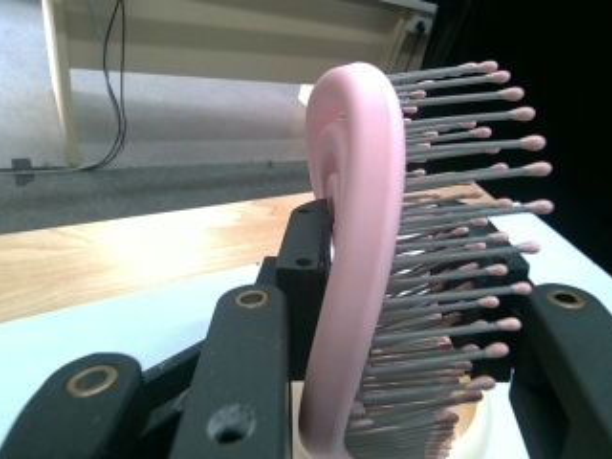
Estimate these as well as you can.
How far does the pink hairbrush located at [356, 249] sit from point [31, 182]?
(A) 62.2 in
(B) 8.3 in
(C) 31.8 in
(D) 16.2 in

A

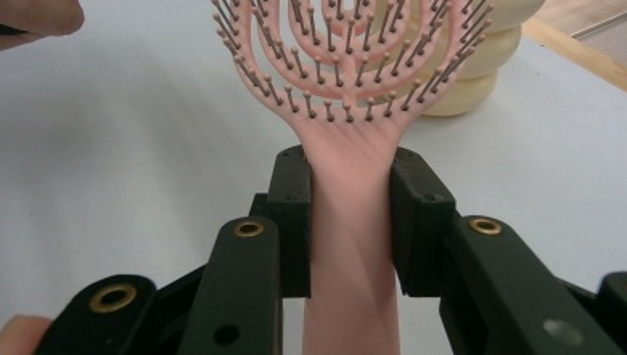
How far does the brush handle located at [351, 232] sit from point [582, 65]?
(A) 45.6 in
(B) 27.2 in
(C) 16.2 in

C

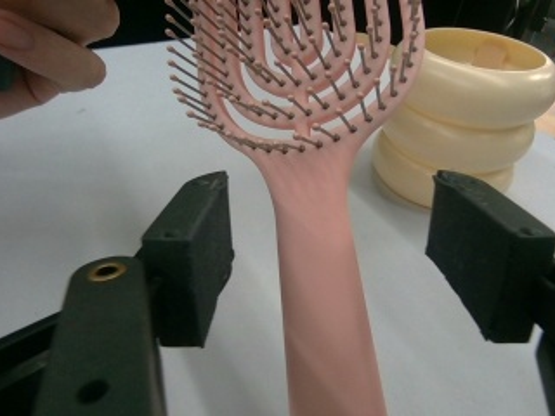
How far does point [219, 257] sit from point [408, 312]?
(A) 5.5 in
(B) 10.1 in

A

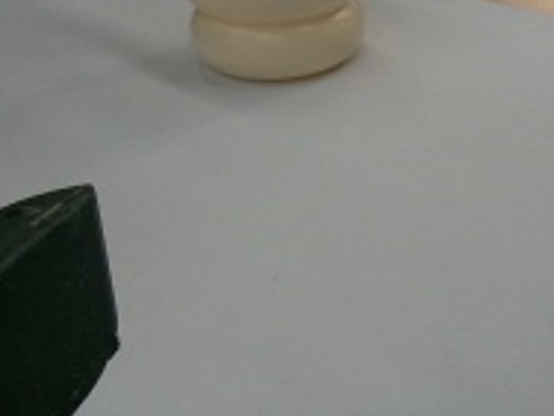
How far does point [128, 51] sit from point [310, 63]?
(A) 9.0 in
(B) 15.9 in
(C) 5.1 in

C

